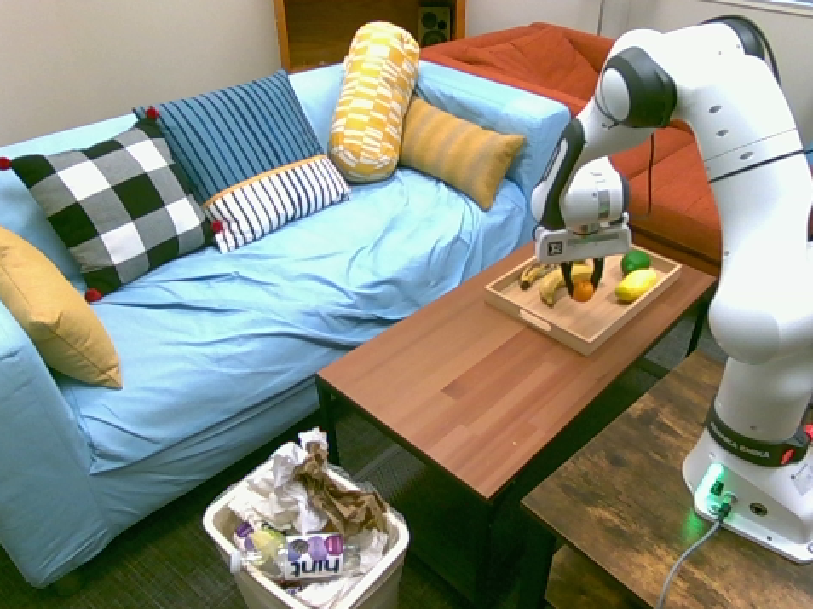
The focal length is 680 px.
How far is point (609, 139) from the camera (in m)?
1.058
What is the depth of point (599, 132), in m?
1.060
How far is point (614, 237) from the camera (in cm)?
139.9
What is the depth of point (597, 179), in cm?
122.6
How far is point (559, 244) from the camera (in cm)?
139.7
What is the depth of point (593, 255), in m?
1.414
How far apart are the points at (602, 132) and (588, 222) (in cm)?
21.9
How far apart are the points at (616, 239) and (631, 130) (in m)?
0.395
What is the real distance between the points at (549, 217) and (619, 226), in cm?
22.7
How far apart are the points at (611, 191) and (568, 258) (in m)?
0.227
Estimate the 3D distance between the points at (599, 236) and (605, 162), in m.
0.188
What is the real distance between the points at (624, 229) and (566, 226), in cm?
21.1
